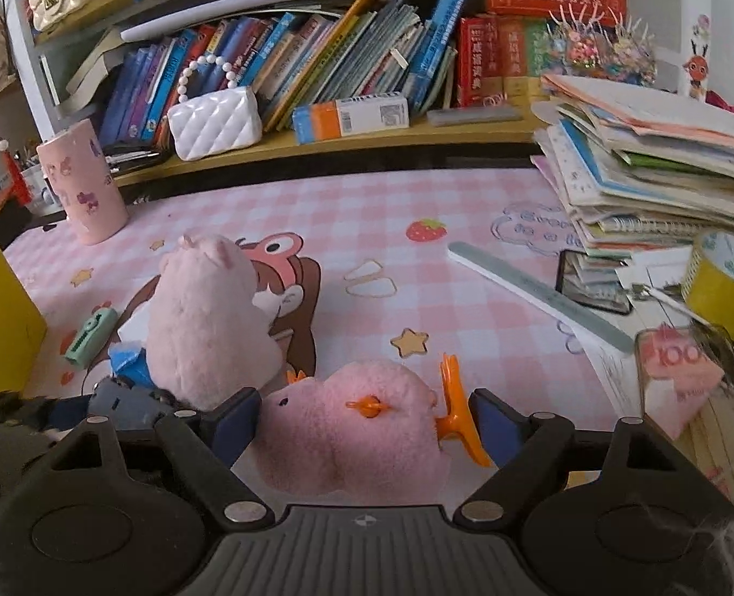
the spot at (x=68, y=352) distance to camera: 290 mm
camera-to-spot at (x=523, y=25) distance: 459 mm
the spot at (x=58, y=57) camera depth: 437 mm
viewer distance to the spot at (x=268, y=145): 516 mm
depth at the spot at (x=344, y=346): 284 mm
